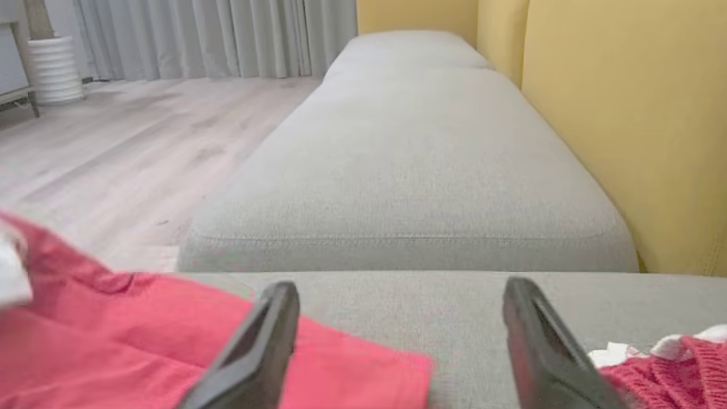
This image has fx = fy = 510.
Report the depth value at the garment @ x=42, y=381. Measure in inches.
10.2 in from the camera.

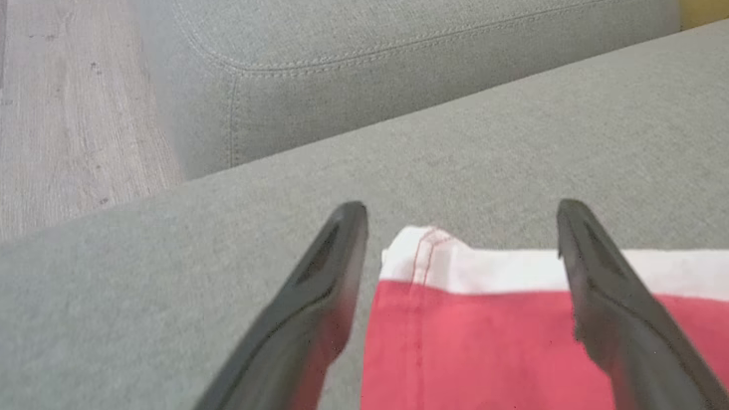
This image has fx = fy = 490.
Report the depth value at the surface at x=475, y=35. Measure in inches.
16.4 in from the camera.

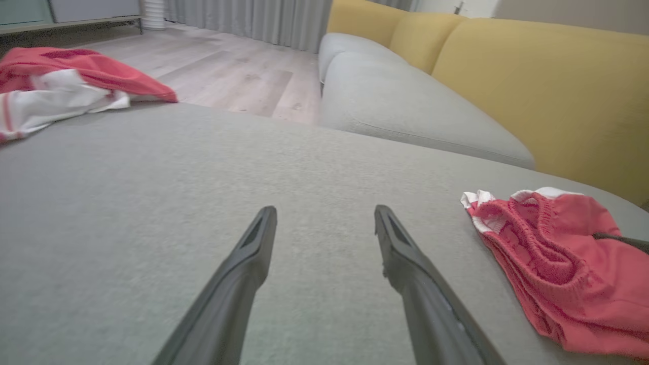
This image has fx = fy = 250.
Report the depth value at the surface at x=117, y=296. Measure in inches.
5.4 in from the camera.

